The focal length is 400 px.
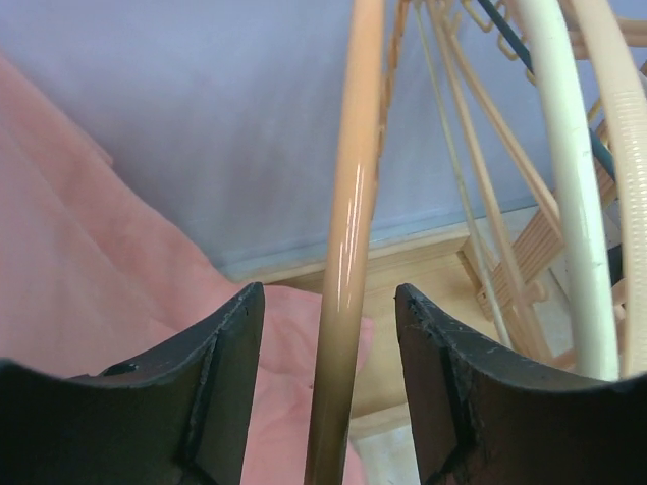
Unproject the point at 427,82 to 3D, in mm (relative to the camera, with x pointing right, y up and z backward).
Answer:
(134, 207, -509)

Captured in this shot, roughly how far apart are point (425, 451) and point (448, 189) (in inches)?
24.75

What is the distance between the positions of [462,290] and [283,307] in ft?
0.918

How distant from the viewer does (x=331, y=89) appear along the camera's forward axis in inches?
18.98

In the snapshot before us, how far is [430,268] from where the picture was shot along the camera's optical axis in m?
0.634

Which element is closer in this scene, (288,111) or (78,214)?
(78,214)

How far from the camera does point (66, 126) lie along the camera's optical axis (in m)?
0.332

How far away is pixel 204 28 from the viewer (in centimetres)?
39.8

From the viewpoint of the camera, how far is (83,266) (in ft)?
1.001

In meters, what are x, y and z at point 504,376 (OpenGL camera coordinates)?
(0.031, -0.023, -0.066)

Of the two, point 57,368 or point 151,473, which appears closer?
point 151,473

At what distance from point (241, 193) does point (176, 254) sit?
143 mm

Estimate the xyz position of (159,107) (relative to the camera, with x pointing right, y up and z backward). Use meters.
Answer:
(-0.184, 0.151, -0.446)

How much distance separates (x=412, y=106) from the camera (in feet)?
1.745

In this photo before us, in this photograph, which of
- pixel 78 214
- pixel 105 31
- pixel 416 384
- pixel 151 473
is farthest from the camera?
pixel 105 31

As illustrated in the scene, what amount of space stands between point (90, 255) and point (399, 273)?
0.439 metres

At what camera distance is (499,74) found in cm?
52.5

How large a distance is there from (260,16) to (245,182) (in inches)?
8.60

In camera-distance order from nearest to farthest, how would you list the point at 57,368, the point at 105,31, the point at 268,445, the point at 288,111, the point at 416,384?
the point at 416,384 → the point at 57,368 → the point at 105,31 → the point at 268,445 → the point at 288,111

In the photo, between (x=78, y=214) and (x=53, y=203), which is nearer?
(x=53, y=203)

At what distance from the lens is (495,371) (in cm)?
7.1

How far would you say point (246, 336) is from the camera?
0.119 metres
